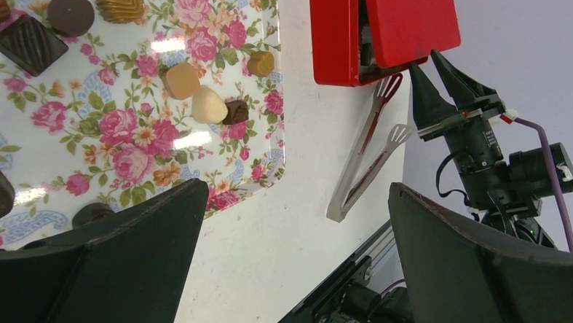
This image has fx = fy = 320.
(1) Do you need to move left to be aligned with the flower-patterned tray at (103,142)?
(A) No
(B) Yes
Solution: B
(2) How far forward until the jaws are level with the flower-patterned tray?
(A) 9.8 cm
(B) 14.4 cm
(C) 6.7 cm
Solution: C
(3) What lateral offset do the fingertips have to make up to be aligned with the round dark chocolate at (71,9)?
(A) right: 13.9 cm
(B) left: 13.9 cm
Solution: B
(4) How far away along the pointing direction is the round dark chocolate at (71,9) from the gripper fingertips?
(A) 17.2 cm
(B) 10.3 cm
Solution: B
